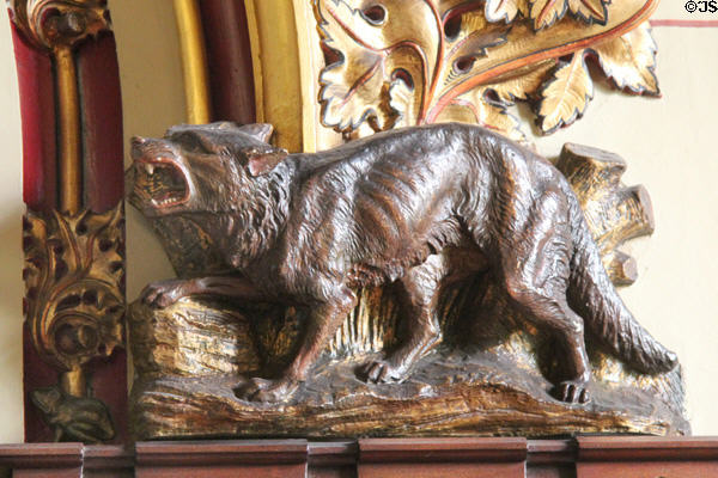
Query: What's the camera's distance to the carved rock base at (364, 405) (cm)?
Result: Approximately 185 cm.
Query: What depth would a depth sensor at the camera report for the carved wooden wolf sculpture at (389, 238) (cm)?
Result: Estimated at 188 cm.
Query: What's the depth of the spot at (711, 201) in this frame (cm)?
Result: Its depth is about 214 cm.
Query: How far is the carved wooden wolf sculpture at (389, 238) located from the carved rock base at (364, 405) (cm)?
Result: roughly 18 cm
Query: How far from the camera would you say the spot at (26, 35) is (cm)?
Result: It's roughly 208 cm from the lens.
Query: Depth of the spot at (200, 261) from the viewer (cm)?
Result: The spot at (200, 261) sits about 191 cm away.
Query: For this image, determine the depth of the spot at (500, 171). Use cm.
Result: Roughly 193 cm from the viewpoint.
